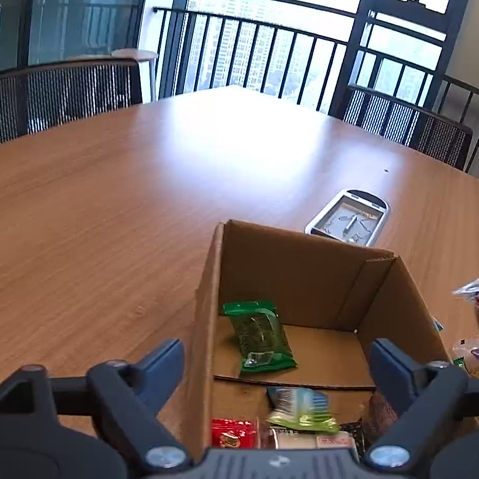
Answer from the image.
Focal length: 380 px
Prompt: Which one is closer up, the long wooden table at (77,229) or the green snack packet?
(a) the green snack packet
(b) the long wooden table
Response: a

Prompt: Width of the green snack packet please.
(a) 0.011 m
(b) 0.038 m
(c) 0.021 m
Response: b

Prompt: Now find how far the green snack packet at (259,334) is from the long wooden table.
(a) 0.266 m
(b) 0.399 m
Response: a

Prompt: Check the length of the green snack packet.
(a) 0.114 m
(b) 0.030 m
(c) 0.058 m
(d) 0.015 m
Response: c

